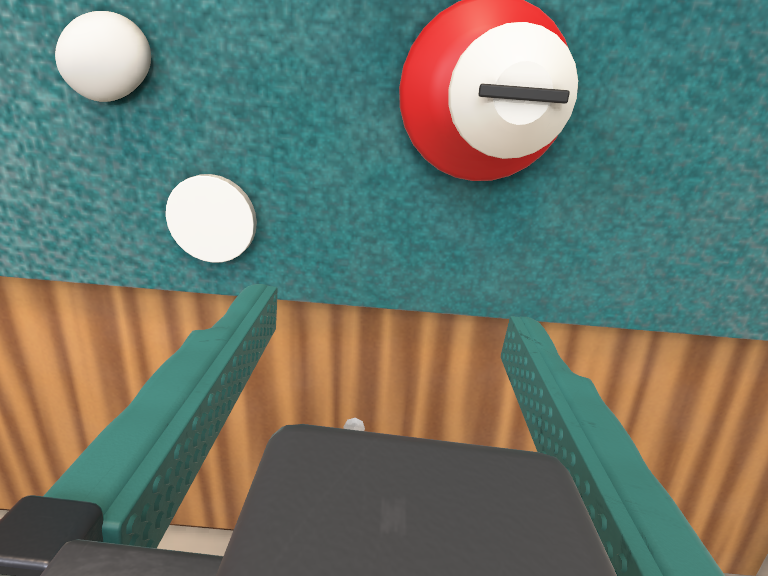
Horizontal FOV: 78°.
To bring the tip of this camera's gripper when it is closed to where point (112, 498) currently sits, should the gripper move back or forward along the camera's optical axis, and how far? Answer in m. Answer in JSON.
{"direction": "back", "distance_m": 0.093}

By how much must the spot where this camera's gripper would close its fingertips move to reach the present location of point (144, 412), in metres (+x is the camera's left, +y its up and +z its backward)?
(0.051, -0.013, 0.073)

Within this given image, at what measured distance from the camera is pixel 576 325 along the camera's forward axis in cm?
35.8

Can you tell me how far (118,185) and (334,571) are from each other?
1.141 ft

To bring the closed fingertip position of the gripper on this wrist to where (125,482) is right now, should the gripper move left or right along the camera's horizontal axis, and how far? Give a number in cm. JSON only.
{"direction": "left", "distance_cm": 4.6}

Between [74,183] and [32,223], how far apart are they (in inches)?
1.84

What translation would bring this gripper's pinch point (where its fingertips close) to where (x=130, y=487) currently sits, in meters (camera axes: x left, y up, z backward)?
(0.045, -0.021, 0.090)

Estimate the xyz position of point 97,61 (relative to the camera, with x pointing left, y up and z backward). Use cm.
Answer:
(16.5, 13.0, -27.2)

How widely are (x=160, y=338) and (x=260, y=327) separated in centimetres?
27.1

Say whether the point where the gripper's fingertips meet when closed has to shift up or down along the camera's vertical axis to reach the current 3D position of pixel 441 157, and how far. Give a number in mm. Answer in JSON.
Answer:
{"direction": "up", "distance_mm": 91}

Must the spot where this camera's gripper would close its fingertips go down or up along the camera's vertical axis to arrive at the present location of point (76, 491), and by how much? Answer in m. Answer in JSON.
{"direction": "down", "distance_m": 0.020}

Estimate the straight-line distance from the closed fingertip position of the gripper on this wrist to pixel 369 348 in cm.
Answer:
20.8

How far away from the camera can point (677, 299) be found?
335 millimetres

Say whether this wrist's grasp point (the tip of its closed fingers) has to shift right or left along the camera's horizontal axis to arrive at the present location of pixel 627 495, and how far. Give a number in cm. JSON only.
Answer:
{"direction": "right", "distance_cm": 4.3}

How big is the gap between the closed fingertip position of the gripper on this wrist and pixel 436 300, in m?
0.178

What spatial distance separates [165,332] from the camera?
374 millimetres

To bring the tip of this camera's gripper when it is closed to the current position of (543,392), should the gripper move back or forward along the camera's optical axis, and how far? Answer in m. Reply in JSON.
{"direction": "back", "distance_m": 0.042}

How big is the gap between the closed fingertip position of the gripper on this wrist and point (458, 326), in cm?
20.2

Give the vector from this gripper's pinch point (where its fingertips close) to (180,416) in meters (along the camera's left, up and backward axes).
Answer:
(0.044, -0.014, 0.072)

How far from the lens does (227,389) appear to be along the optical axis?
0.391 feet
